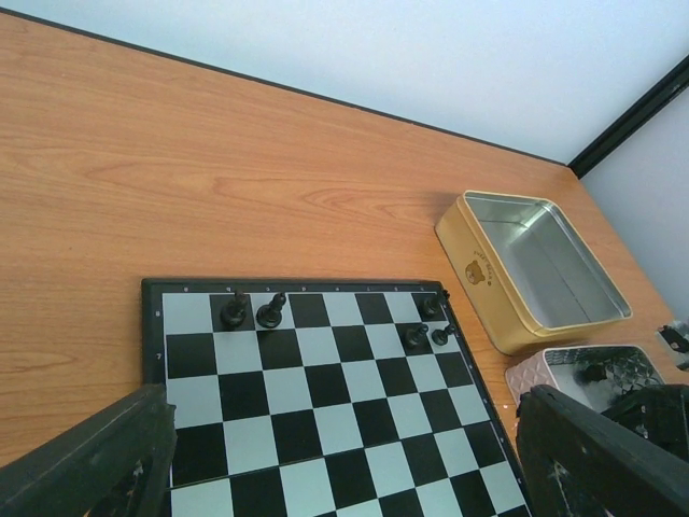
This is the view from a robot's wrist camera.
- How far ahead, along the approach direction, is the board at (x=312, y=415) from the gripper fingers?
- I'd say 149 mm.
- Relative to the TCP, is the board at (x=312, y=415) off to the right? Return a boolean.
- false
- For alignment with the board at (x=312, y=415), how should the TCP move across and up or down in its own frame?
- Go 23 mm to the left and 150 mm down.
